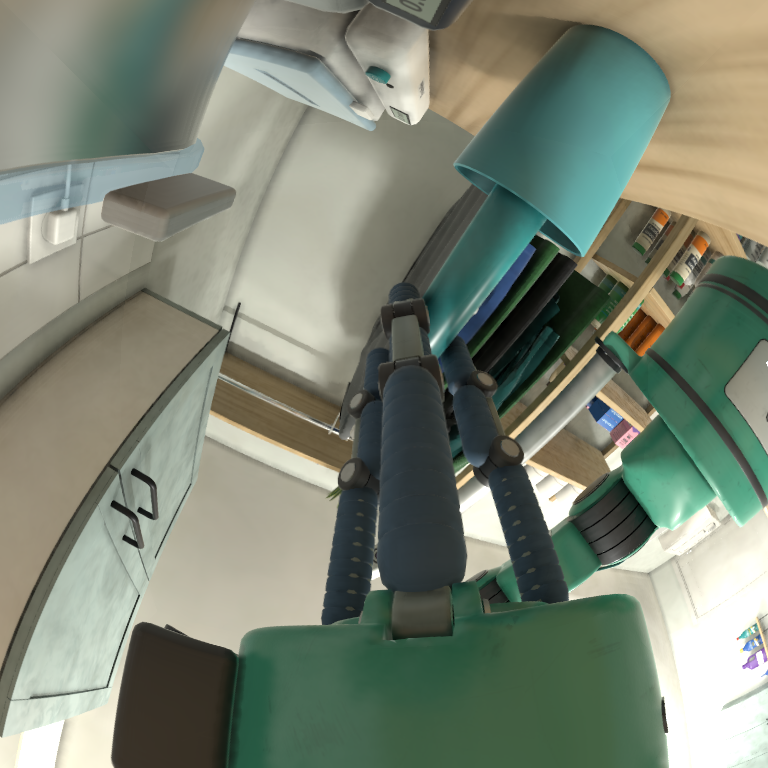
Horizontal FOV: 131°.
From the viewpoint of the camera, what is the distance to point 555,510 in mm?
1802

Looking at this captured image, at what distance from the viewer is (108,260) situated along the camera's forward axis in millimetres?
379

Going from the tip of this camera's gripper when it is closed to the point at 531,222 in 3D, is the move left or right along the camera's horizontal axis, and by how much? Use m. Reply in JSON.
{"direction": "right", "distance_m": 0.049}

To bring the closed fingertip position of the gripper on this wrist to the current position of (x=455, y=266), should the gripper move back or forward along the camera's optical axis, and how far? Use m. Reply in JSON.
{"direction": "back", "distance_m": 0.029}

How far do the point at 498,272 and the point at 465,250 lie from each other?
0.018 m

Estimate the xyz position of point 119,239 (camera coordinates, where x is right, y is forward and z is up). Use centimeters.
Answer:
(-41.8, 38.0, 22.9)

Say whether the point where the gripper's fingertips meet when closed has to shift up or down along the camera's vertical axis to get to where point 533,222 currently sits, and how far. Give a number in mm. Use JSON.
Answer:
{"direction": "up", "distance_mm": 51}

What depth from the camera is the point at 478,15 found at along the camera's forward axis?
10.0 centimetres

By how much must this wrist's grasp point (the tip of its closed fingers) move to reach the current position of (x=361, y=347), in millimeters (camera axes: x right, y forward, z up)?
(-99, 1058, 115)

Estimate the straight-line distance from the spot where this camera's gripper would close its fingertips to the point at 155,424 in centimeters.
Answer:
39.7

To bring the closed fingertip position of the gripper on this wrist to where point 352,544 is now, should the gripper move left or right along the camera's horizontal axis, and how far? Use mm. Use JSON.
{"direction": "left", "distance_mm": 27}

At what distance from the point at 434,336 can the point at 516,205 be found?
0.241ft

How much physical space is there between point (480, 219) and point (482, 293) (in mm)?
35

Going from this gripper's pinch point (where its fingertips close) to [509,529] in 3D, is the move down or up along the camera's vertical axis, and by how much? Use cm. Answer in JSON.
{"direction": "down", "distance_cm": 6.9}

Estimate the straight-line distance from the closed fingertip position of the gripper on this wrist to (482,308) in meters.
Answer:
0.454

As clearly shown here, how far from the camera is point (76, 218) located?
0.840 ft

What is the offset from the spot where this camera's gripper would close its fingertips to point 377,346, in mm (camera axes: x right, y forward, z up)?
(-32, 676, 76)

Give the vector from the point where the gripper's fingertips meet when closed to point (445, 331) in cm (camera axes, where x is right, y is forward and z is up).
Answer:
(1.4, -1.5, 0.6)

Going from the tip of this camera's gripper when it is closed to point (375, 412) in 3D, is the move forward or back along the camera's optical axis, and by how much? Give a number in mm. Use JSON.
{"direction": "back", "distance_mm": 25}

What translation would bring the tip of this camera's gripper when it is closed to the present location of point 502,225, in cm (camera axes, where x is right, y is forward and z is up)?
(3.6, -4.7, 4.9)
